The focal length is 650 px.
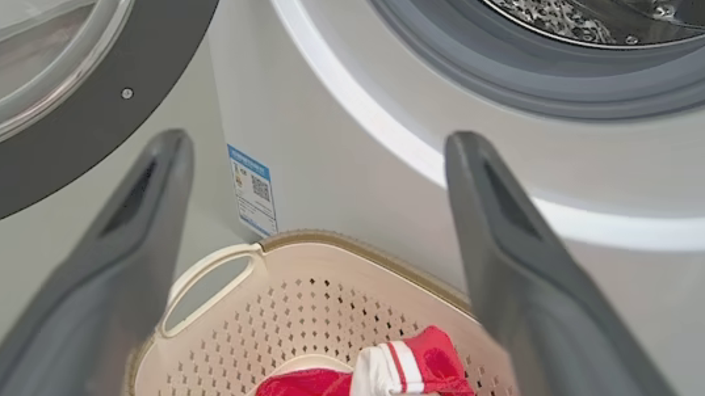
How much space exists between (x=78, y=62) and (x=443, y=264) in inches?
11.99

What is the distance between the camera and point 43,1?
1.161 ft

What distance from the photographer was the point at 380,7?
443 mm

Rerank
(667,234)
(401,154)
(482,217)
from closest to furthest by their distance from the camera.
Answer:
(482,217), (667,234), (401,154)

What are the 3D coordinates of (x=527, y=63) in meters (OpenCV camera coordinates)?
(0.108, -0.084, 0.407)

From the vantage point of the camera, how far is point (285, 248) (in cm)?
54.4

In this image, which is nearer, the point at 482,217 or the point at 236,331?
the point at 482,217

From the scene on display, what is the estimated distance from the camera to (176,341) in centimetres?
48.4

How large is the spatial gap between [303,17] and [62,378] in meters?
0.459

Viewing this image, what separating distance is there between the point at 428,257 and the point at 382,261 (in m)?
0.036

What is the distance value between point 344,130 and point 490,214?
0.426m

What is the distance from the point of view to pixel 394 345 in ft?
1.443

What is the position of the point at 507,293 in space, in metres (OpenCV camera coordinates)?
(0.018, 0.011, 0.081)

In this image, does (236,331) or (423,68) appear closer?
(423,68)

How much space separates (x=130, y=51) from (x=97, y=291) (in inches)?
14.85

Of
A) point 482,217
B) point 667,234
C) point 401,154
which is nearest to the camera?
point 482,217

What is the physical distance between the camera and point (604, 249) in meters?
0.411

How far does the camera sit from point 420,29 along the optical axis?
43.3cm

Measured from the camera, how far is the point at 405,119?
1.600 feet

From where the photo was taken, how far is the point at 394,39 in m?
0.456

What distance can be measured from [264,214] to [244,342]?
0.491 feet

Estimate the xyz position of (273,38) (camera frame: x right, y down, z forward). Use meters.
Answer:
(-0.064, -0.128, 0.507)
